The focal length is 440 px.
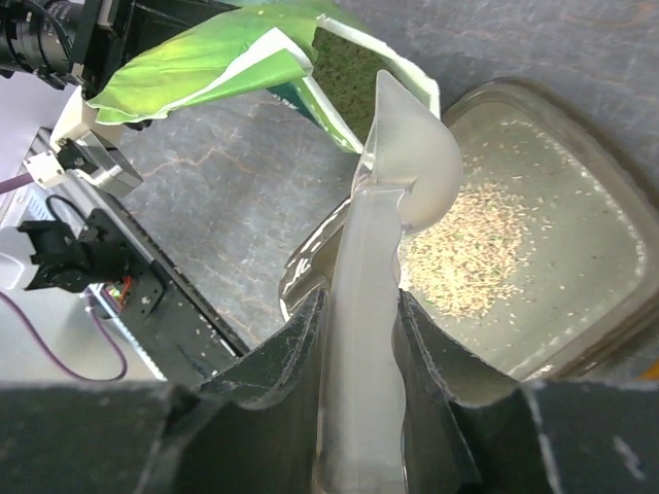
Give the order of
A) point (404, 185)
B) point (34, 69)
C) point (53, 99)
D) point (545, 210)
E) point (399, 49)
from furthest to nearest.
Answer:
point (53, 99)
point (399, 49)
point (545, 210)
point (34, 69)
point (404, 185)

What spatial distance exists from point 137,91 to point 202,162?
38.9 centimetres

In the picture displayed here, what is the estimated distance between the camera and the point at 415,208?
0.178 metres

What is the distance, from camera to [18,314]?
836 millimetres

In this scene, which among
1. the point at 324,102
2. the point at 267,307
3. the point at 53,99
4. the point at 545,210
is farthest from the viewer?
the point at 53,99

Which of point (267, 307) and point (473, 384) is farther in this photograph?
point (267, 307)

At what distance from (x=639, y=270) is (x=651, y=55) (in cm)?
20.3

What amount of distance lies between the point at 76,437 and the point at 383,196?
14.5 centimetres

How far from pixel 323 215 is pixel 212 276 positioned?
19.4 cm

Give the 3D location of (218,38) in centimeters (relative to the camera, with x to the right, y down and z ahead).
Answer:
(-6.3, -12.0, 25.9)

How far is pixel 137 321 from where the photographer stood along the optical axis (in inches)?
27.36

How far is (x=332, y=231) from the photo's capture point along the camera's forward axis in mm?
468

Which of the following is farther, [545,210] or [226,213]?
[226,213]

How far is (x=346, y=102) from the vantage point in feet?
0.926

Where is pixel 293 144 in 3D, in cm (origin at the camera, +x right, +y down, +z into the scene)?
(-4.4, -13.1, 57.4)

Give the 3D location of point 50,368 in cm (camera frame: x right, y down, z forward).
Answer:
(-47.6, 21.0, 79.9)

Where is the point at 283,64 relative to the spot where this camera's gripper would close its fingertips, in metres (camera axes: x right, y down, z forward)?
(-0.034, -0.112, 0.083)

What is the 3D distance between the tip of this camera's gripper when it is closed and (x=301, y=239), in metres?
0.422

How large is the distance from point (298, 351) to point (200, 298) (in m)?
0.583

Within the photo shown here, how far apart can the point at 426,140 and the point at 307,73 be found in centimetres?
8.7

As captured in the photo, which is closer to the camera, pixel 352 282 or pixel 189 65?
pixel 352 282

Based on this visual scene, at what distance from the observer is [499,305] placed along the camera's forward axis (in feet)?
1.457

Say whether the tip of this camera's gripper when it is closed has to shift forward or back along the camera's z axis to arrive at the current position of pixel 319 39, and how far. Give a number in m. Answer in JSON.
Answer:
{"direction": "forward", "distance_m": 0.110}

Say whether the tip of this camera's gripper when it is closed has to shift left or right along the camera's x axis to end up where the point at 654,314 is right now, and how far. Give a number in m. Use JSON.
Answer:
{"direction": "right", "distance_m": 0.254}

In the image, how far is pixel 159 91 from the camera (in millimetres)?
262

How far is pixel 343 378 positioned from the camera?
0.394 feet

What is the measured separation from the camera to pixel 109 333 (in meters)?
0.727
